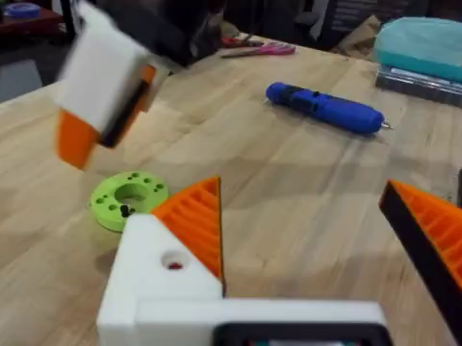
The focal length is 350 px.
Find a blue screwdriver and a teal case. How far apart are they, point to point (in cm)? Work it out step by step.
Blue screwdriver: pixel (342, 111), depth ~ 57.1 cm
Teal case: pixel (449, 49), depth ~ 68.9 cm
Offset across the image ~ 29.0 cm
Depth offset = 68.9 - 57.1 = 11.8 cm
Total distance = sqrt(offset across the image**2 + depth offset**2) = sqrt(29.0**2 + 11.8**2) = 31.3 cm
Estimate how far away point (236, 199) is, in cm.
43.8
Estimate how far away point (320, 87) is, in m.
0.727
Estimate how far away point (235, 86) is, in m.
0.712
